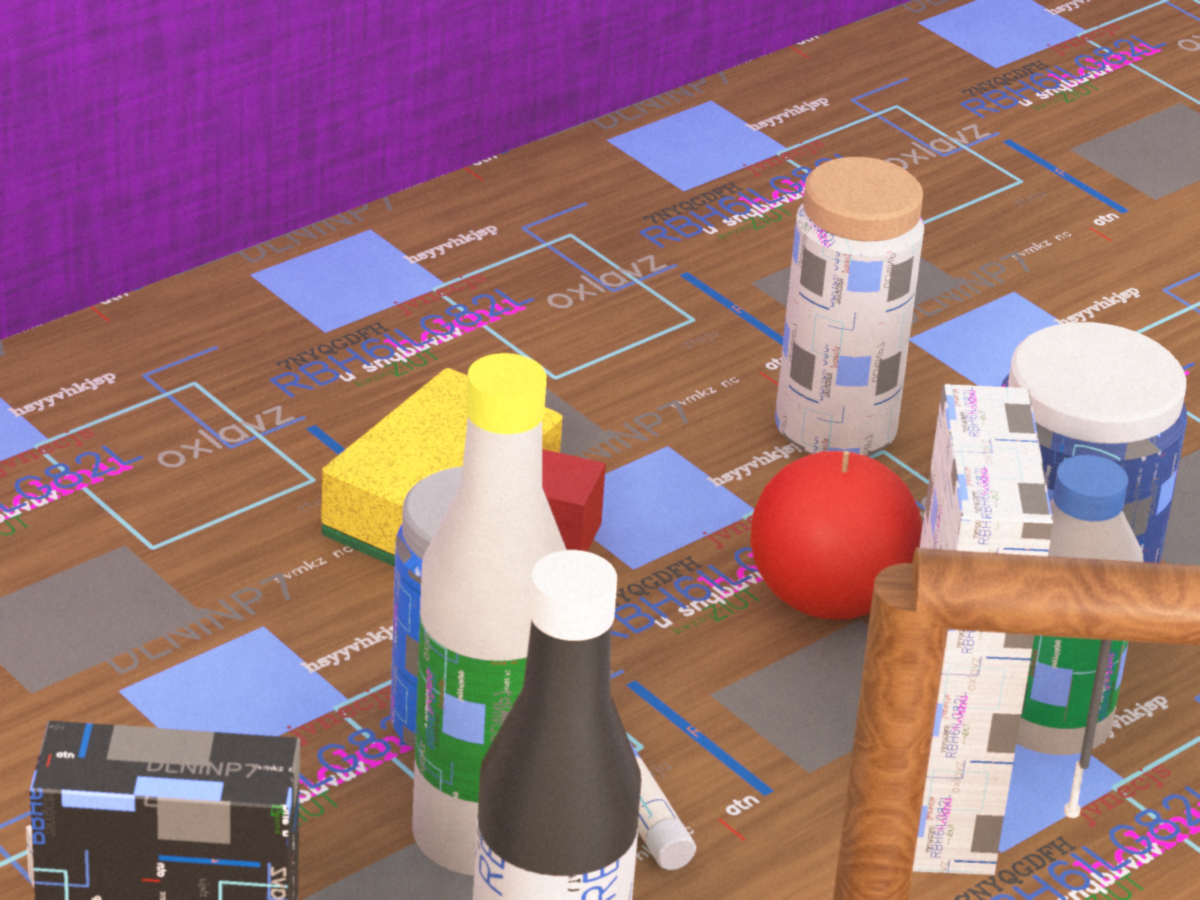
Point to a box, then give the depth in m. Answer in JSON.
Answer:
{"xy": [979, 668], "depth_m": 1.408}

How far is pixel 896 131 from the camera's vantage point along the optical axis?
197.3 cm

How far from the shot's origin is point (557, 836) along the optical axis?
1.277 metres

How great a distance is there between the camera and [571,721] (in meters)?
1.264

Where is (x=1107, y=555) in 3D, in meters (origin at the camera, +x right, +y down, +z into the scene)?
(0.215, 0.045, 1.487)

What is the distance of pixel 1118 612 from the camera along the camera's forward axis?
1.214 metres

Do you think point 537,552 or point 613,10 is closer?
point 537,552

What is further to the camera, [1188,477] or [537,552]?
[1188,477]

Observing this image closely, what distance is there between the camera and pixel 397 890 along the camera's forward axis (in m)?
1.445

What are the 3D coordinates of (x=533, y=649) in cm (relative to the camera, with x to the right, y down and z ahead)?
(-2.4, 7.1, 125.6)

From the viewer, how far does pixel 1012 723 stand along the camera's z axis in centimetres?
142.5

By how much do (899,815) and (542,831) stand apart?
12.9 cm

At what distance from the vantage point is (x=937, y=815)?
145.4 centimetres

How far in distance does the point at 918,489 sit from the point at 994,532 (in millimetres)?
327

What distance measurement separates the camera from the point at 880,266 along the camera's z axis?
5.381 ft

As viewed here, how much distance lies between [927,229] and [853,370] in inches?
9.39

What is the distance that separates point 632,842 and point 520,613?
118 mm

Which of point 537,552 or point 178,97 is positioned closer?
point 537,552
